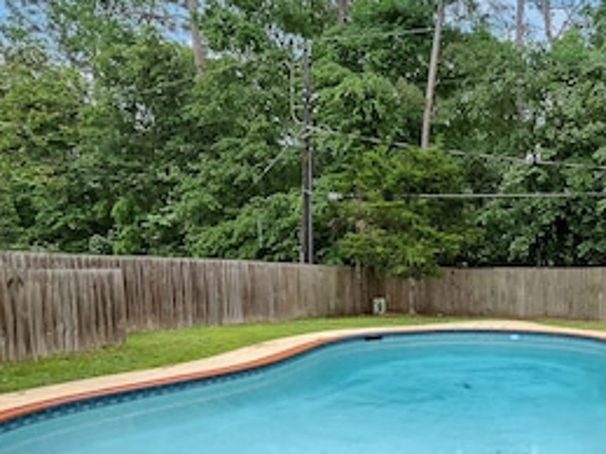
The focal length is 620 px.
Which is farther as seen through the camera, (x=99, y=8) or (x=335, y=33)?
(x=99, y=8)

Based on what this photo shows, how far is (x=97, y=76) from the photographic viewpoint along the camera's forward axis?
2029 cm

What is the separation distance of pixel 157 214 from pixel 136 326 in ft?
24.1

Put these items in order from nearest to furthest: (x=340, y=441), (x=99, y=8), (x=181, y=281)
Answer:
(x=340, y=441), (x=181, y=281), (x=99, y=8)

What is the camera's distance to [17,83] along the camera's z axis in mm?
8444

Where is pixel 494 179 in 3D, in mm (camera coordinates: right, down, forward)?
(5090, -1274, 15994)

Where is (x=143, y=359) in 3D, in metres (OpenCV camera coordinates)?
(-1.79, 1.65, 8.02)

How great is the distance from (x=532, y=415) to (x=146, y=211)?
52.2ft

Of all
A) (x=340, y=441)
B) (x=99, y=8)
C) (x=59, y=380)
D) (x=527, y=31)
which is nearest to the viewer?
(x=340, y=441)

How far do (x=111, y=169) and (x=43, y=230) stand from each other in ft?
8.81

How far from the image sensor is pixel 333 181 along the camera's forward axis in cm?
1566

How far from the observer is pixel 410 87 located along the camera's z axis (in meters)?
17.6

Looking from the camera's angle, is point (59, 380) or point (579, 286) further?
point (579, 286)

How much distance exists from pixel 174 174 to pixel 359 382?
12366 millimetres

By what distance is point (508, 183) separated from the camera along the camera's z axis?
1461cm

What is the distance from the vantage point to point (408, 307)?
52.8 ft

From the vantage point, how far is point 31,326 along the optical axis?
8.15m

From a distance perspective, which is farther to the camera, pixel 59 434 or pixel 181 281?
pixel 181 281

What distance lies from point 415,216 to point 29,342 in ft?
29.4

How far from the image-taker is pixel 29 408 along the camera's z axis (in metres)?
5.31

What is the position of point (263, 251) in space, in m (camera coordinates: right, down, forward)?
(-0.86, 0.78, 17.74)

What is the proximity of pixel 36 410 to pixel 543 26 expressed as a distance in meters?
17.9

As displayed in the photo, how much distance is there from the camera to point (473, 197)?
14.9 meters
